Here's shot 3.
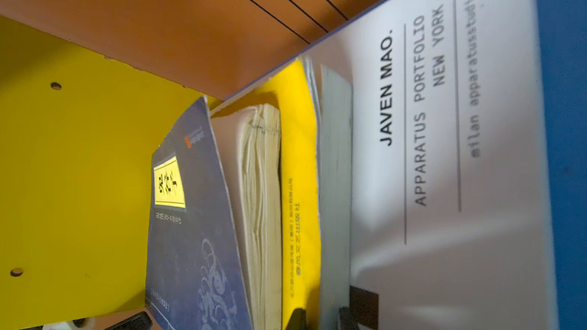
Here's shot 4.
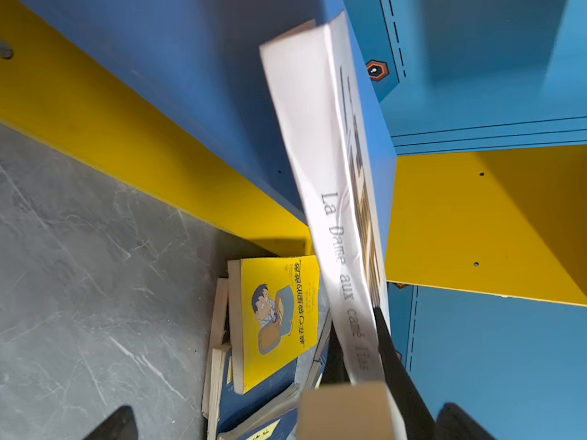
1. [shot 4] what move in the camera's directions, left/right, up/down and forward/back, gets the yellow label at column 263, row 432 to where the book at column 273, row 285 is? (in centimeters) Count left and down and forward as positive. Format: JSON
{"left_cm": -1, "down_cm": -18, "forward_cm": 1}
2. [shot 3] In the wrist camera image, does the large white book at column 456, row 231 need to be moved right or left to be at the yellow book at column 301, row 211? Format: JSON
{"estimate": "left"}
